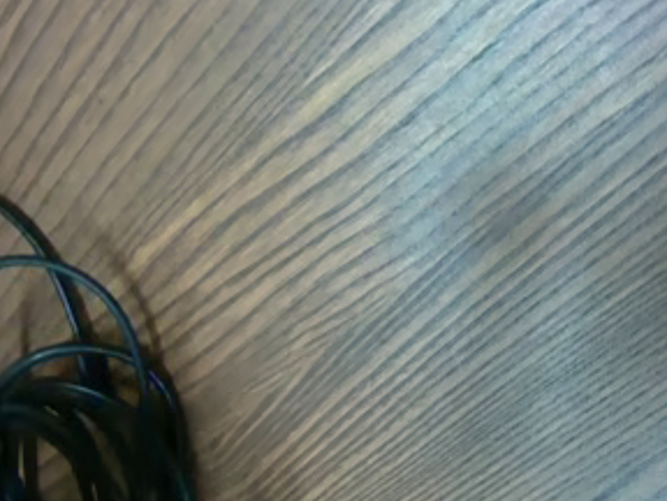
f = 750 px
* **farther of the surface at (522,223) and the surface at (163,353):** The surface at (163,353).
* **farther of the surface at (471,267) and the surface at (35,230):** The surface at (35,230).
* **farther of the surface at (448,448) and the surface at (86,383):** The surface at (86,383).
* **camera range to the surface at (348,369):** 26.4 cm.
